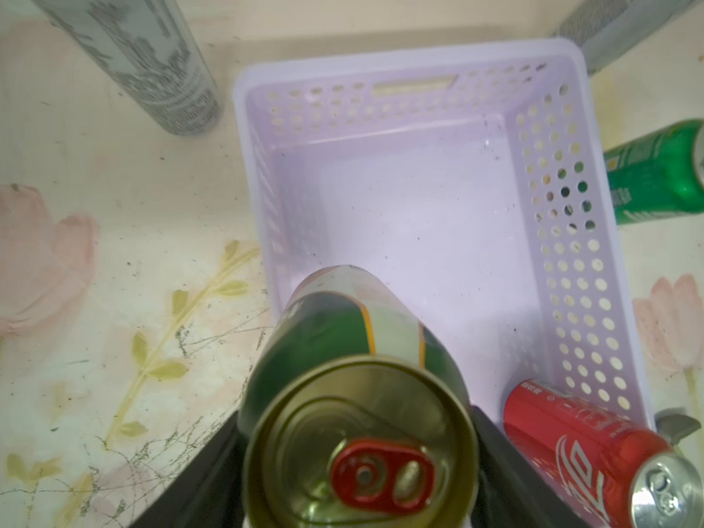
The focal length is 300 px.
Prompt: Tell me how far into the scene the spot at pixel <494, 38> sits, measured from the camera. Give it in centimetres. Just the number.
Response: 30.0

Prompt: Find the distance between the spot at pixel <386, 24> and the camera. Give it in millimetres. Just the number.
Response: 283

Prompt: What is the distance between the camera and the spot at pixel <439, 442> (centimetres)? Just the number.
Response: 7.0

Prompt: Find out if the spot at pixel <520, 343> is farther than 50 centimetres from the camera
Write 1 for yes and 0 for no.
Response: 0

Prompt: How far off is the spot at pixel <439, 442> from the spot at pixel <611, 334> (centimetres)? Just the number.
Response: 24.6

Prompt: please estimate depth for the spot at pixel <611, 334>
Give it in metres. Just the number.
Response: 0.232

